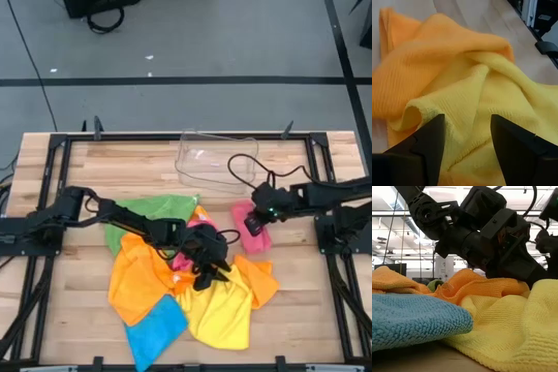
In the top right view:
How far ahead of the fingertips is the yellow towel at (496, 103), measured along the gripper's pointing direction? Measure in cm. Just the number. 2.9
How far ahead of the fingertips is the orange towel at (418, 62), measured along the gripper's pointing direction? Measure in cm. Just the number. 2.9
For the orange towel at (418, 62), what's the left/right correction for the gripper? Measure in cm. left: 3.8
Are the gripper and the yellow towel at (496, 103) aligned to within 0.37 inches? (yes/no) No
